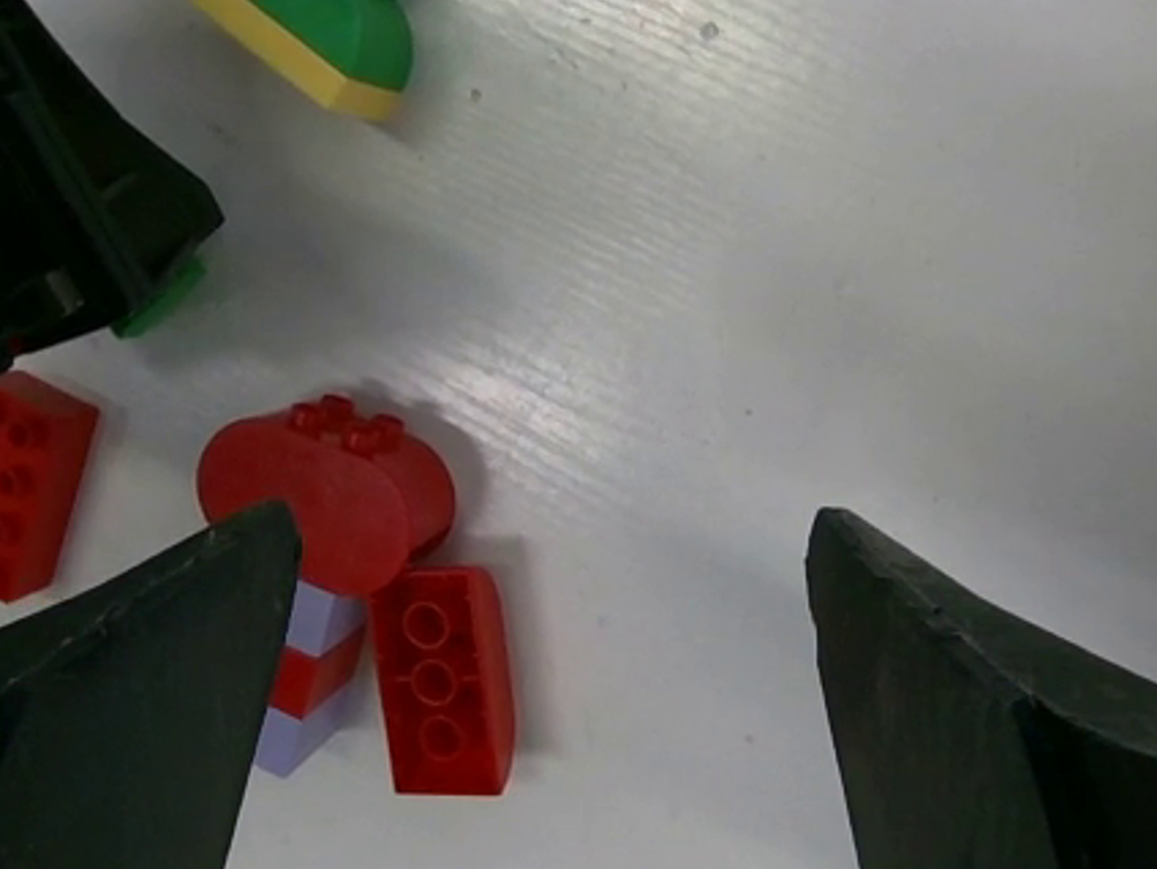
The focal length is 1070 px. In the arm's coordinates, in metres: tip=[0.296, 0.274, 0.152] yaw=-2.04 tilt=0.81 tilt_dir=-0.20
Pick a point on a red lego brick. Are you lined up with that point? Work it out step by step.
Red lego brick: pixel (23, 445)
Where the gripper would land if it went straight down: (711, 415)
Error right in the image ≈ -0.200 m
Error up in the image ≈ -0.013 m
Image right, in the arm's axes = (cos(yaw), sin(yaw)) = (cos(-2.04), sin(-2.04)) = (-0.452, -0.892)
Image up, in the arm's axes = (-sin(yaw), cos(yaw)) = (0.892, -0.452)
Move = error right × image right + error up × image up = -0.200 × (-0.452, -0.892) + (-0.013) × (0.892, -0.452) = (0.079, 0.184) m
Goal = tip + move = (0.296, 0.274) + (0.079, 0.184) = (0.375, 0.458) m
Length of the move = √(0.079² + 0.184²) = 0.200 m
Lined up (within 0.02 m)? 0.200 ≥ 0.02, so no
